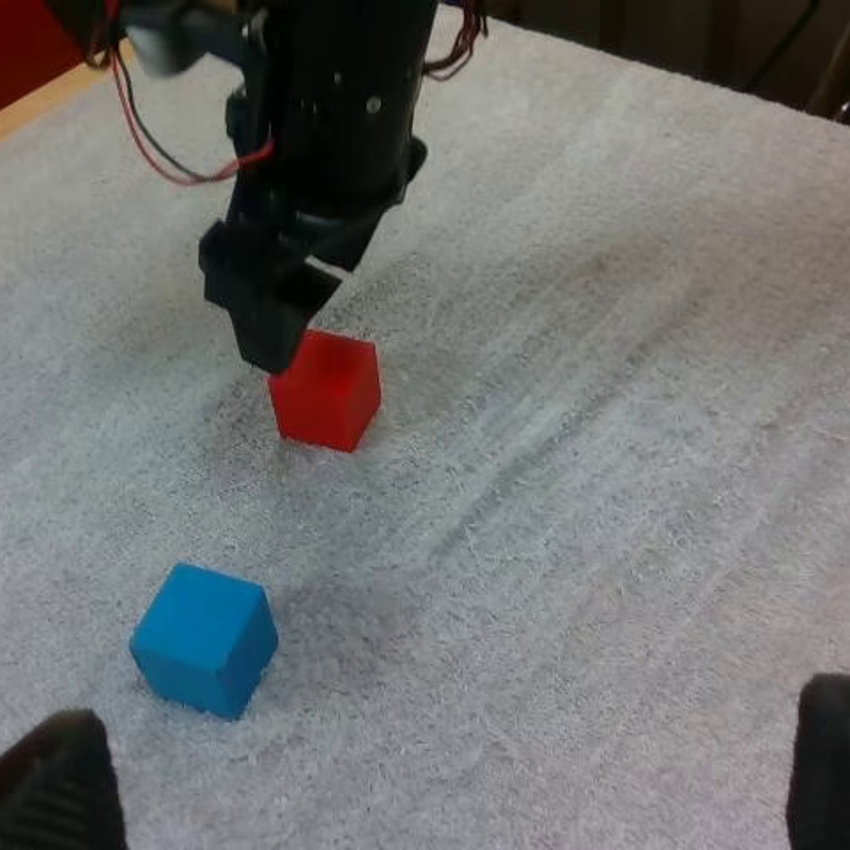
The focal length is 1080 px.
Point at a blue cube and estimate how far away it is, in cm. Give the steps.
Position in the image: (202, 645)
Opposite edges: (175, 699), (235, 579)
Span in pixels = √((235 - 175)² + (699 - 579)²) = 134 px
Real span ≈ 5.5 cm
Distance from the camera = focal length × real span / span in pixels = 1080 × 5.5 / 134 = 44.3 cm
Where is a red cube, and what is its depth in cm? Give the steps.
Position in the image: (328, 397)
Opposite edges: (312, 442), (337, 335)
Span in pixels = √((337 - 312)² + (442 - 335)²) = 110 px
Real span ≈ 5.4 cm
Distance from the camera = focal length × real span / span in pixels = 1080 × 5.4 / 110 = 53.0 cm
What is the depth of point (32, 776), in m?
0.088
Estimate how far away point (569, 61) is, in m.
0.750
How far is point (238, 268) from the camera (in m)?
0.413
